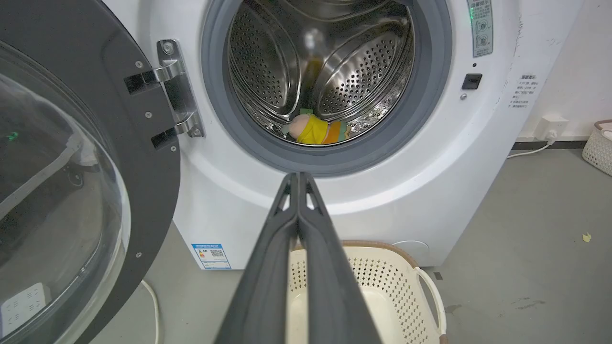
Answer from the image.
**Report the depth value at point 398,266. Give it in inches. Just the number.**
19.3

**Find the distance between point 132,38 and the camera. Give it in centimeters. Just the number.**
24.7

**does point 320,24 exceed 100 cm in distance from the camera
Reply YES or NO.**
NO.

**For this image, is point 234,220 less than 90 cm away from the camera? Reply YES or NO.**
YES.

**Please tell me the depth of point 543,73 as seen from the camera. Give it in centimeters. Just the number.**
29.1

